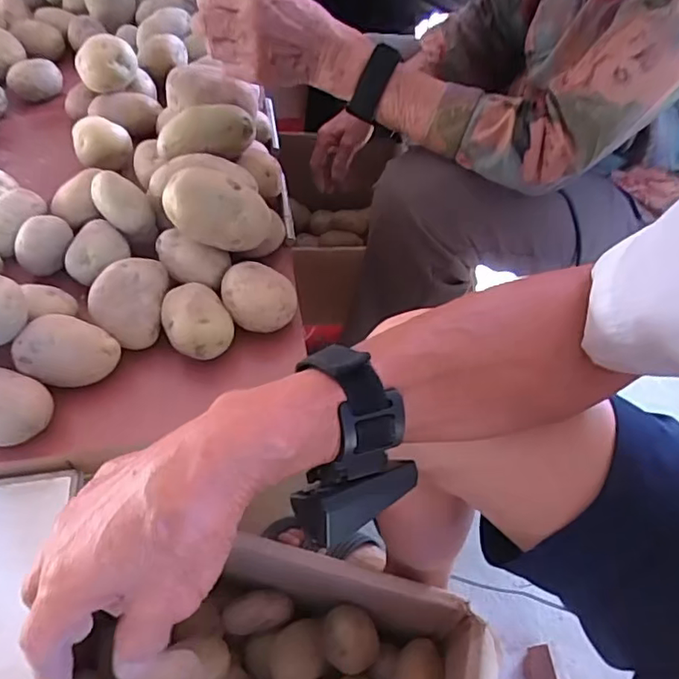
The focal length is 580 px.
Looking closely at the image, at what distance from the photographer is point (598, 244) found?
65.9 centimetres

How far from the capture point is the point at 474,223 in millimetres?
555

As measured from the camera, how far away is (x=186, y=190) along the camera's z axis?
1.525 ft

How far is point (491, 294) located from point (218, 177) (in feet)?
0.861

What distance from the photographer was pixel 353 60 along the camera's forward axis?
51.5 centimetres

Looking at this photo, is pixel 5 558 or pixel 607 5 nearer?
pixel 5 558

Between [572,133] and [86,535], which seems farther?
[572,133]

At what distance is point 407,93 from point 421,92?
0.53 inches

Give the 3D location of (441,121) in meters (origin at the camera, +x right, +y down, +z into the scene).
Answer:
(0.091, -0.193, 0.512)

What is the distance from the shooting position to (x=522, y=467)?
37.6 centimetres

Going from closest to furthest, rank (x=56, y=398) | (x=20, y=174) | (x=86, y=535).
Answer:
(x=86, y=535)
(x=56, y=398)
(x=20, y=174)

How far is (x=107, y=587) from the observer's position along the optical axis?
0.834 ft

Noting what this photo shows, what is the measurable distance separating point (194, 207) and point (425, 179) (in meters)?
0.204

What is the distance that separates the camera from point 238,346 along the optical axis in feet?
1.606

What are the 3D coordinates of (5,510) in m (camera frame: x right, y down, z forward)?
(-0.240, 0.124, 0.417)

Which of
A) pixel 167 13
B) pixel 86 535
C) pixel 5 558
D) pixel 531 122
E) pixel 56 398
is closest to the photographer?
pixel 86 535

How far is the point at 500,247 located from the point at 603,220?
0.156m

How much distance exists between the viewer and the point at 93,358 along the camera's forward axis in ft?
1.468

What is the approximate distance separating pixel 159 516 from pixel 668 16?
515 mm

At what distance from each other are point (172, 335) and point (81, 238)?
0.428ft

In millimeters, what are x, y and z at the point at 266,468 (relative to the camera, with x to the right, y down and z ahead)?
(-33, 59, 261)

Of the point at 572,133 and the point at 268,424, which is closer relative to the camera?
the point at 268,424

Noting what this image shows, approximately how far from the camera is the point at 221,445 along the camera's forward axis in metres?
0.255
